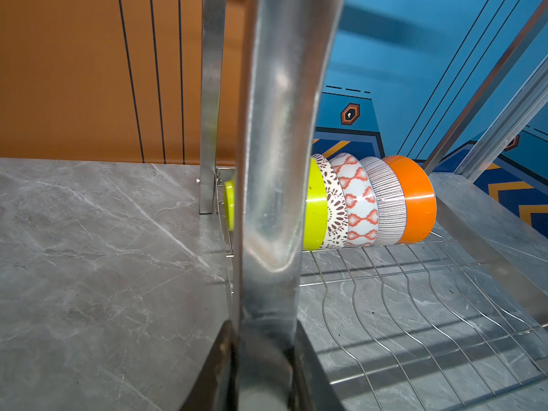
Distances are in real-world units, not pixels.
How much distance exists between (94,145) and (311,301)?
1.392 feet

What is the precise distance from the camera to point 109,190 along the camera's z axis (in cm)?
33.5

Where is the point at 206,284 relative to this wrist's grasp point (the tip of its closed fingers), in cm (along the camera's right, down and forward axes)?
(-7.6, 3.8, 17.3)

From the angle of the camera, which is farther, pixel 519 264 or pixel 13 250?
pixel 519 264

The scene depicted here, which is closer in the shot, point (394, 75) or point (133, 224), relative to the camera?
point (133, 224)

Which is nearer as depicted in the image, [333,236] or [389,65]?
[333,236]

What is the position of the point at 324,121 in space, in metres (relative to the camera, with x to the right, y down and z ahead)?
(0.104, -0.165, 0.487)

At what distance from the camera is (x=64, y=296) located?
0.734ft

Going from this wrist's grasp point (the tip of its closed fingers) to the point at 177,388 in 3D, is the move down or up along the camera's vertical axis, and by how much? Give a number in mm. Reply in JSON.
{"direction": "down", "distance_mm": 99}

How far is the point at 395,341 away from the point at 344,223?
150 millimetres

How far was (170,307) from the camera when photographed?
0.793ft

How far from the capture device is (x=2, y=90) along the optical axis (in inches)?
11.85

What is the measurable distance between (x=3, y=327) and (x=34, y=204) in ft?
0.515

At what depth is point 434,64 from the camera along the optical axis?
0.479 metres

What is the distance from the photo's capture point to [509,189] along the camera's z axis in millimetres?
635

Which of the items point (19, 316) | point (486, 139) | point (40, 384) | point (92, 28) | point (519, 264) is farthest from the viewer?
point (486, 139)

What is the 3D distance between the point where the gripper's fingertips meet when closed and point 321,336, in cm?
19.3

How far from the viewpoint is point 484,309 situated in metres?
0.343

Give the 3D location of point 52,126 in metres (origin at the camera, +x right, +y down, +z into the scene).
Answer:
(-0.353, -0.118, 0.346)

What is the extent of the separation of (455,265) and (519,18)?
1.567ft

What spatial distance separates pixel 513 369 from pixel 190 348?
37.1cm

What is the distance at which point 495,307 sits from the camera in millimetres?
350

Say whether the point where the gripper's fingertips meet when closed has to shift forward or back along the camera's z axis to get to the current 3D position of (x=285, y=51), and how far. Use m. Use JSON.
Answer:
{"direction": "back", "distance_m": 0.051}

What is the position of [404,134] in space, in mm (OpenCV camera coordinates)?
(318, -163, 578)

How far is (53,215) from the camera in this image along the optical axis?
284 mm

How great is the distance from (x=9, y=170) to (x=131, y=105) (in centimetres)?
19.3

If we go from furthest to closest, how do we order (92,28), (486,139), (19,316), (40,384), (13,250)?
(486,139), (92,28), (13,250), (19,316), (40,384)
